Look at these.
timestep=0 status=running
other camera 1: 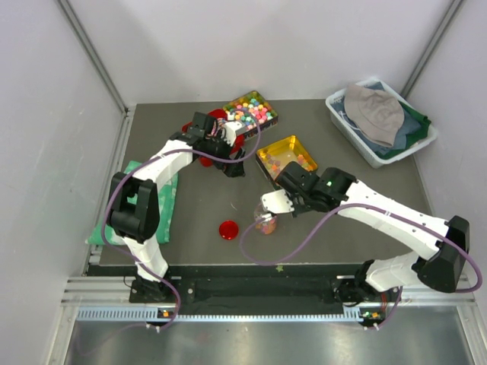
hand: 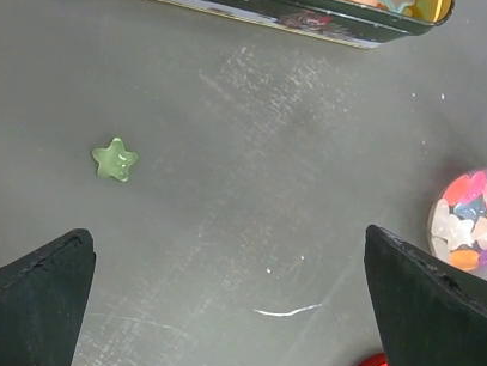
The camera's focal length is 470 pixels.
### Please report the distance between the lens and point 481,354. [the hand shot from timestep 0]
Point 481,354 sits about 0.082 m away.

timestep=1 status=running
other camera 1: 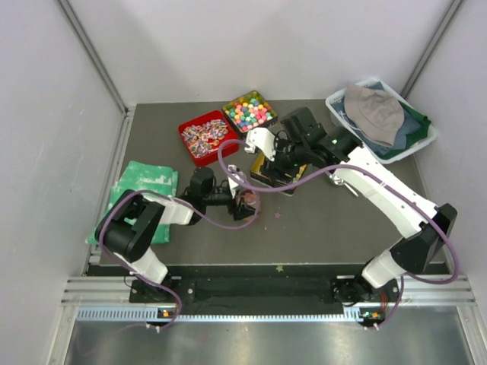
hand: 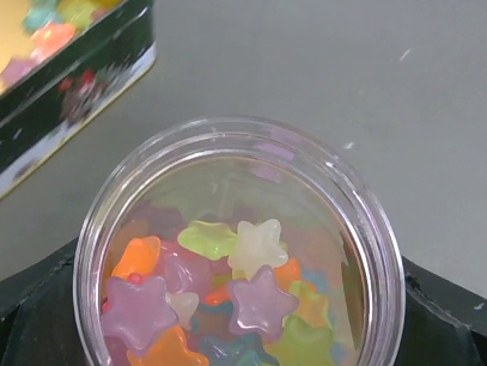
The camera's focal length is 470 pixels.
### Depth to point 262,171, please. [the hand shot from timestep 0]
Point 262,171 sits about 0.258 m away.

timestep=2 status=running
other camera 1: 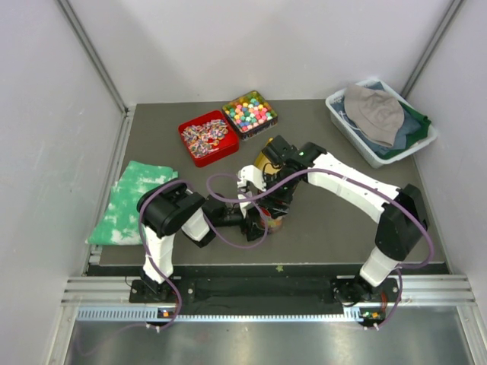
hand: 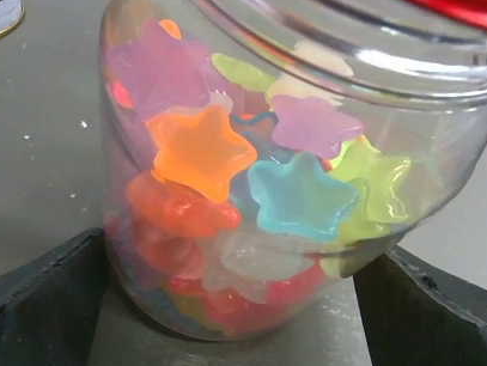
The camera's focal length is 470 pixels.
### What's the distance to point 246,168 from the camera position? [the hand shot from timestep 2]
Approximately 0.078 m.

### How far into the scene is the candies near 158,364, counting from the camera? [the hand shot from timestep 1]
Roughly 0.107 m.

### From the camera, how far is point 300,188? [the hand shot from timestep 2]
I'd estimate 0.080 m.

